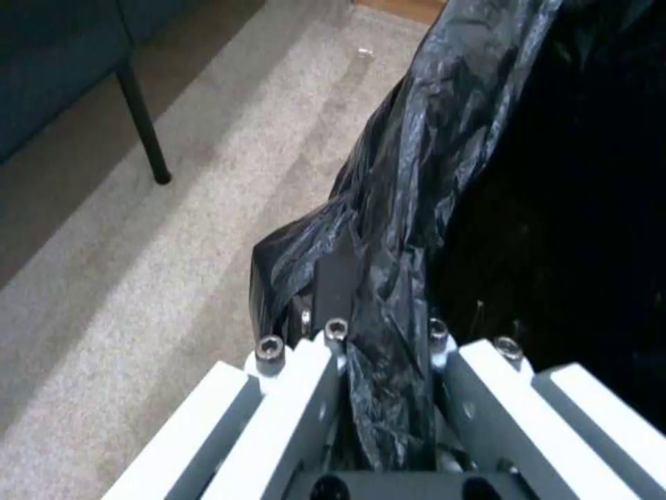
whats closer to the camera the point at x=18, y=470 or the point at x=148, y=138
The point at x=18, y=470.
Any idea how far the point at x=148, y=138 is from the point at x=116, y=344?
26.1 centimeters.
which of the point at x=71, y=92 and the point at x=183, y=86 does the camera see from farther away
The point at x=183, y=86.
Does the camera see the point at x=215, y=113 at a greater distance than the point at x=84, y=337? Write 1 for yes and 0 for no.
1
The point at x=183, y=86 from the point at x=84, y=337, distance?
47.0 centimeters.
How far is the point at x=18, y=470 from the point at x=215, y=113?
54.0 centimeters.
